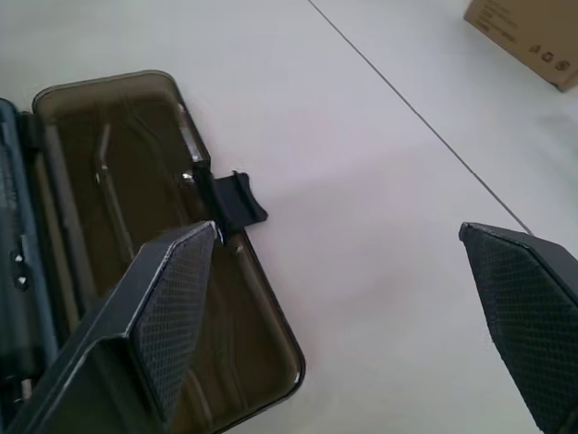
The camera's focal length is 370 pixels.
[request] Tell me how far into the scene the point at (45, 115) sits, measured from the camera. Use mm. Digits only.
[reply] 219
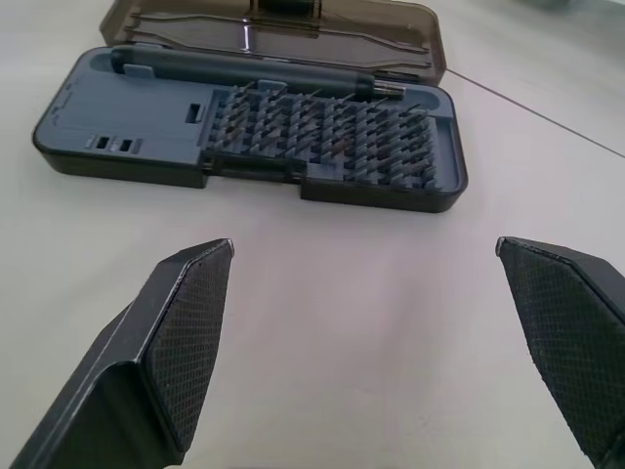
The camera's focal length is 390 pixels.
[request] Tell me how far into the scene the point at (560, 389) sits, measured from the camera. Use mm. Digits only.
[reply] 76
